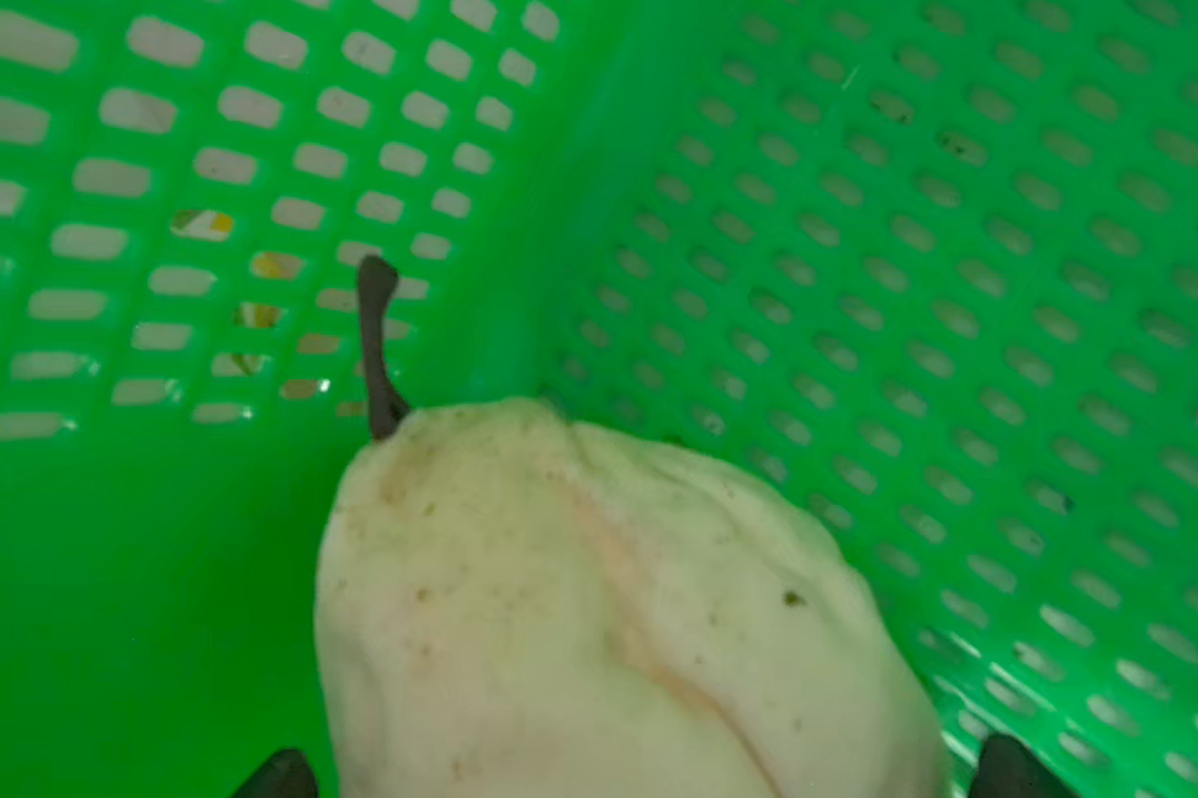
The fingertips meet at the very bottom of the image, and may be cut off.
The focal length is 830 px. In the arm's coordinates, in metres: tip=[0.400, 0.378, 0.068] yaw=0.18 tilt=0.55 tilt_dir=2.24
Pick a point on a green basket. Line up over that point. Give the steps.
Green basket: pixel (1075, 73)
Where the gripper would land: (637, 793)
Error right in the picture ≈ 0.053 m
Error up in the picture ≈ 0.084 m
Picture right, in the arm's axes = (cos(yaw), sin(yaw)) = (cos(0.18), sin(0.18)) = (0.984, 0.179)
Picture up, in the arm's axes = (-sin(yaw), cos(yaw)) = (-0.179, 0.984)
Move = error right × picture right + error up × picture up = 0.053 × (0.984, 0.179) + 0.084 × (-0.179, 0.984) = (0.037, 0.092) m
New position = tip + move = (0.400, 0.378) + (0.037, 0.092) = (0.437, 0.470) m
Distance to move = √(0.037² + 0.092²) = 0.099 m
Already lined up (within 0.02 m)? 0.099 ≥ 0.02, so no
